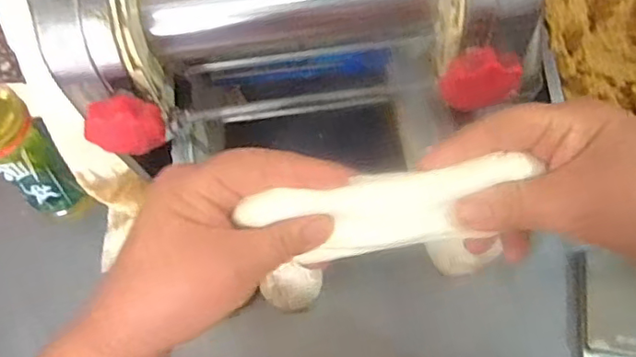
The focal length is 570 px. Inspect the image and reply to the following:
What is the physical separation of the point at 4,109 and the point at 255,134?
10.00 inches

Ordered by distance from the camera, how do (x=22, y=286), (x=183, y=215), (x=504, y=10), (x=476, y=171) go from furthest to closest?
(x=22, y=286)
(x=504, y=10)
(x=476, y=171)
(x=183, y=215)

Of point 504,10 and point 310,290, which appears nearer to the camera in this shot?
point 504,10

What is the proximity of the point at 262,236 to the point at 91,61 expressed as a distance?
0.15 meters

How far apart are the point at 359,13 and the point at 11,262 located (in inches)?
20.33

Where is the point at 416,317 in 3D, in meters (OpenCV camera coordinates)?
(0.104, 0.148, 0.605)

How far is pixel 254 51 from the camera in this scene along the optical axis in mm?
401

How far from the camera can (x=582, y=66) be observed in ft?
1.73

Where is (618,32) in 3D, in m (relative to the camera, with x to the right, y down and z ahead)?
(0.288, -0.140, 0.547)

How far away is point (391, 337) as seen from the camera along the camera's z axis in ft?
1.97

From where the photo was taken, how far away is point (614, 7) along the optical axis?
1.705 ft

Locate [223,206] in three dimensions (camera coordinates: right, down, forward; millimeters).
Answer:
(-44, 13, 266)

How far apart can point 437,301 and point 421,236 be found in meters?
0.34

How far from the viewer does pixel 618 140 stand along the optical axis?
0.25m

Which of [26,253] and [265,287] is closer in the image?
[265,287]

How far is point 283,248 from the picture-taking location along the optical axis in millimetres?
266

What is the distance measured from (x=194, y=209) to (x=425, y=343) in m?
0.41

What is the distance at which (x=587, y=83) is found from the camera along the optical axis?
20.20 inches

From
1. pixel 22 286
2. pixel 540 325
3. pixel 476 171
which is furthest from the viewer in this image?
pixel 22 286

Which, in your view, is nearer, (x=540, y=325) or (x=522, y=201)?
(x=522, y=201)

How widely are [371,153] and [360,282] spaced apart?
16.4 cm

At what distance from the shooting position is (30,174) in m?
0.57

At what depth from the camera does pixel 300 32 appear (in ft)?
1.29
